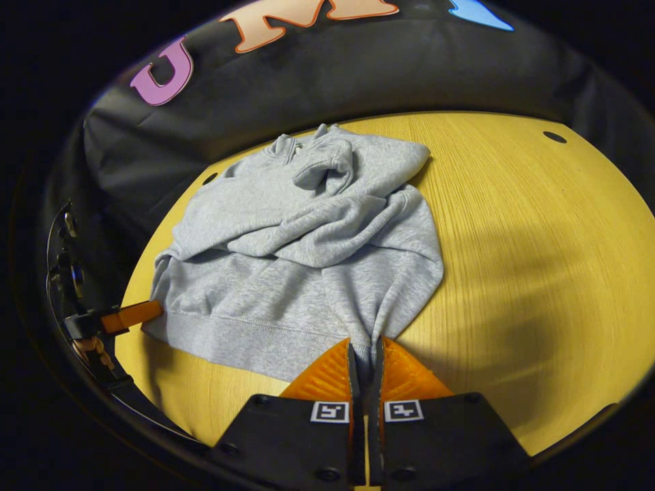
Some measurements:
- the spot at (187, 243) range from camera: 25.4 centimetres
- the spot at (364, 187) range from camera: 19.9 centimetres
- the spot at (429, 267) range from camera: 16.0 centimetres
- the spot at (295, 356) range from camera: 14.1 centimetres
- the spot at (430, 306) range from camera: 14.6 centimetres
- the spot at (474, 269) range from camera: 15.2 centimetres
